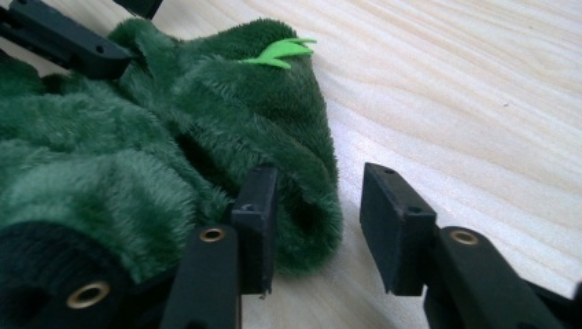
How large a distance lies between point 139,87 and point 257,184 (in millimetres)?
88

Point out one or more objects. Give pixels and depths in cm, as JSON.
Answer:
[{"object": "fuzzy green cloth", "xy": [137, 165], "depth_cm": 8.7}]

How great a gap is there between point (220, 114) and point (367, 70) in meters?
0.085

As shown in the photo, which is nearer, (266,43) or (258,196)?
(258,196)

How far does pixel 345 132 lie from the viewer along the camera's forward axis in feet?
0.453

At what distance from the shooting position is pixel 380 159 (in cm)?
13.1

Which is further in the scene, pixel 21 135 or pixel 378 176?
pixel 21 135

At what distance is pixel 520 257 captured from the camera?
0.359 feet

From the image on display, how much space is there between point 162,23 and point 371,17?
0.124 metres

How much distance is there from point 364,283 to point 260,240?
2.44 inches

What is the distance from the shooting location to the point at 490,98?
0.137m

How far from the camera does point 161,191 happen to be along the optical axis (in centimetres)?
8.5

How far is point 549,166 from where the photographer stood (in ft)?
0.399

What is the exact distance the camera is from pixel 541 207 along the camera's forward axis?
116 millimetres

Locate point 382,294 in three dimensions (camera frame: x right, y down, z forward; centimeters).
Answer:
(3.4, 4.8, 11.0)

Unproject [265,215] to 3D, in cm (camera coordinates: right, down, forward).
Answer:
(-0.6, 1.2, 6.8)

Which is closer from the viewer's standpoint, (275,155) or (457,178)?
(275,155)

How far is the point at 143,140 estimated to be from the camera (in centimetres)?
9.3
